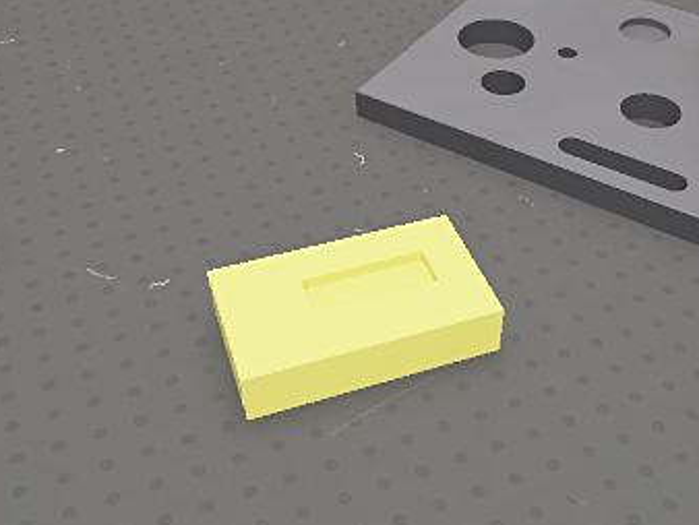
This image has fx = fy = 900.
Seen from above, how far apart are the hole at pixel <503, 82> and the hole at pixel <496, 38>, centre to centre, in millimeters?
34 millimeters
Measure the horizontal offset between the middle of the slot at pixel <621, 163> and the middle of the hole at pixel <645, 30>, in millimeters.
98 millimeters
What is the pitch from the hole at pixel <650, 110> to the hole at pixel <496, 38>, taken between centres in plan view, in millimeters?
77 millimeters
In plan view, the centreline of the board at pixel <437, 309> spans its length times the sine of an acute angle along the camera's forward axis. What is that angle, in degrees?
18 degrees
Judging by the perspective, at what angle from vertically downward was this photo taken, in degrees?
46 degrees
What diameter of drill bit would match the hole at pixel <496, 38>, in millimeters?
33 millimeters
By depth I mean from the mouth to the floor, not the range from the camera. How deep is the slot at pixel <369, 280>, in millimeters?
4 millimeters
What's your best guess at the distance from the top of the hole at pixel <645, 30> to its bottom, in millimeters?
4 millimeters
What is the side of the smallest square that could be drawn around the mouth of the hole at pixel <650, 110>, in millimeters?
23 millimeters
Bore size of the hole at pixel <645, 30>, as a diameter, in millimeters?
22 millimeters
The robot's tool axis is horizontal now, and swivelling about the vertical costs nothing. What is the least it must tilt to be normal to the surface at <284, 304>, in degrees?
90 degrees
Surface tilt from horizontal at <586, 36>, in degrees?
0 degrees
